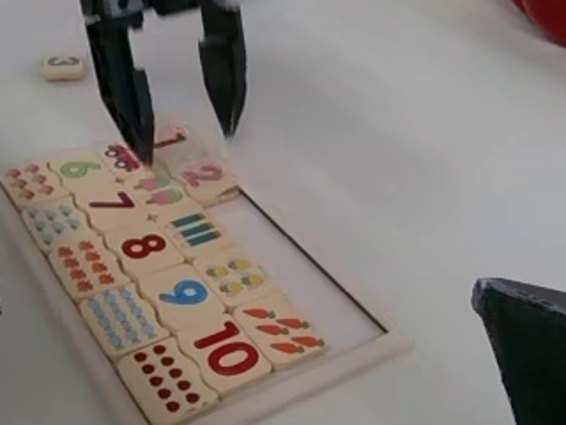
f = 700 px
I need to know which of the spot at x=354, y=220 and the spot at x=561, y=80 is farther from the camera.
spot at x=561, y=80

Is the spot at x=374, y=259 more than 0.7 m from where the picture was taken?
No

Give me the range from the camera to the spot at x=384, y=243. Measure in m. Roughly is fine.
0.35

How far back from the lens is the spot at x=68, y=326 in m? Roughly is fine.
0.28

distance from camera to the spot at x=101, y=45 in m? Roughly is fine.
0.32

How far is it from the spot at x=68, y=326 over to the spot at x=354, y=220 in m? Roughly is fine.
0.16

